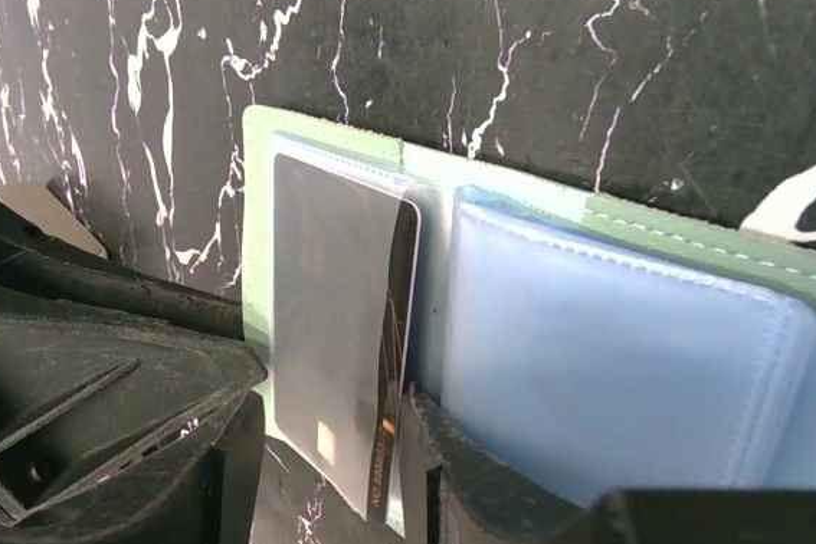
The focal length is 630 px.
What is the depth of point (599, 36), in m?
0.10
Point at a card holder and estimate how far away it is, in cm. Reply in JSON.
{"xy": [628, 359], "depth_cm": 9.6}
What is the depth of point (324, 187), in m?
0.14
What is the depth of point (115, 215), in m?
0.28
